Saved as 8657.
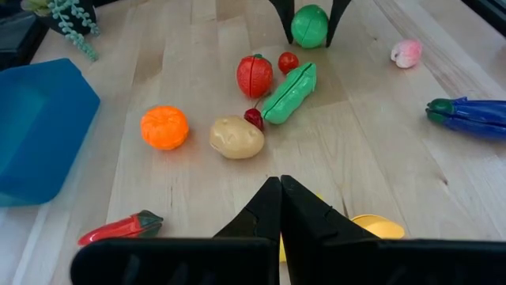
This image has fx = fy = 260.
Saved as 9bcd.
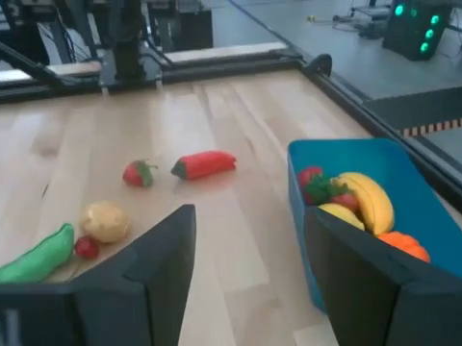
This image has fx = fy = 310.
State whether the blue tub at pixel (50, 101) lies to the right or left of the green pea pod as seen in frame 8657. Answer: Left.
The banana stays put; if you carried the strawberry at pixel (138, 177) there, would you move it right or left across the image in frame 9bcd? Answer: Right.
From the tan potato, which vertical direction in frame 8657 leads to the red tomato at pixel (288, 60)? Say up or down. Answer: Up.
